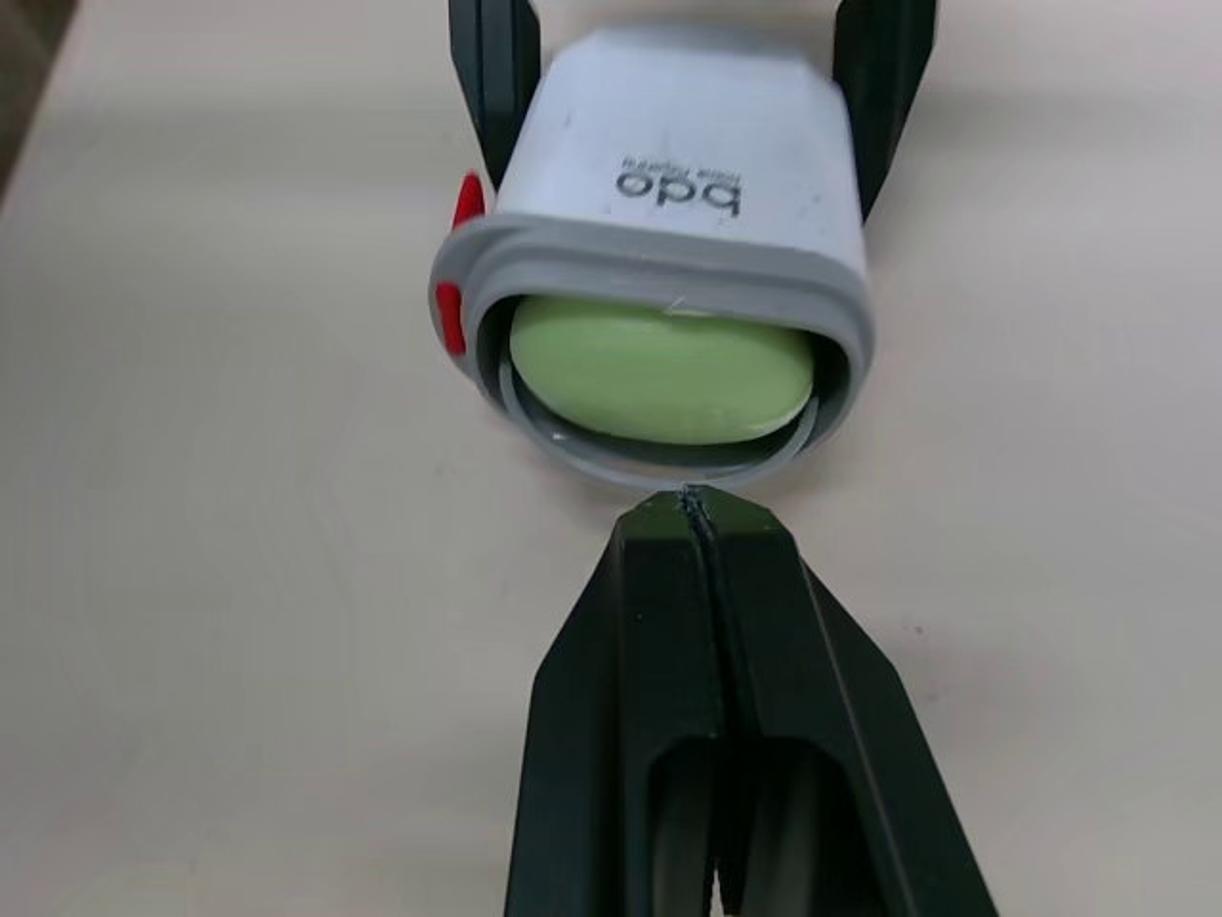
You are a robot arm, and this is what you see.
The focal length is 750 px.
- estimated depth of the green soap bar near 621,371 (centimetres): 11.8
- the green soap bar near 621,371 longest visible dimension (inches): 1.9
